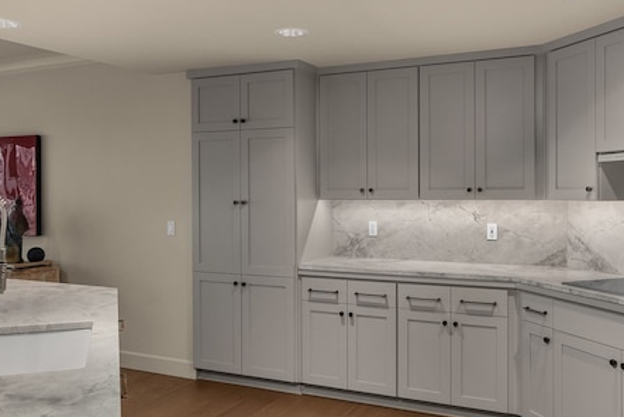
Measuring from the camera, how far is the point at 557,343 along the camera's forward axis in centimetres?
312

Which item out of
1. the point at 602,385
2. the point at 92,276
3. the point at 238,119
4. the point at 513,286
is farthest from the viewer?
the point at 92,276

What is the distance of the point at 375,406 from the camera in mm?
3882

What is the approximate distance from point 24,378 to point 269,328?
2665mm

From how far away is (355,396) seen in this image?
3.97 metres

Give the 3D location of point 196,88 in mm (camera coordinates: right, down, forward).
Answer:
(-898, -944, 4456)

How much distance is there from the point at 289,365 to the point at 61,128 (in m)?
3.00

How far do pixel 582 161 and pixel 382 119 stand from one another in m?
1.40

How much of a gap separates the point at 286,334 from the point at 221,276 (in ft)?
2.26

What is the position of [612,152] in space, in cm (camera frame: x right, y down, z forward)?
(168, -31, 307)

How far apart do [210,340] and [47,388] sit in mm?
2985

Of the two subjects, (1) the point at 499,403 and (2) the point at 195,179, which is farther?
(2) the point at 195,179

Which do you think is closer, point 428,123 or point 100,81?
point 428,123

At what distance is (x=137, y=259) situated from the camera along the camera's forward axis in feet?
16.1

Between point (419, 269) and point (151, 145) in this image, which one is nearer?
point (419, 269)

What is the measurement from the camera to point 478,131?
375cm

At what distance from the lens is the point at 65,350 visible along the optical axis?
7.32 feet

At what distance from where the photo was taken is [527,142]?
142 inches

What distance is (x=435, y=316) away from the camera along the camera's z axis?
364cm

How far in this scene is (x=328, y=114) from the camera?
4244 mm

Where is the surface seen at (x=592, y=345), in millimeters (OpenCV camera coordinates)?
(1452, 711, 2869)

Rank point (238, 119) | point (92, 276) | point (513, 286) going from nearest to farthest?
point (513, 286) → point (238, 119) → point (92, 276)

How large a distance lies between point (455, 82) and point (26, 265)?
3861 mm
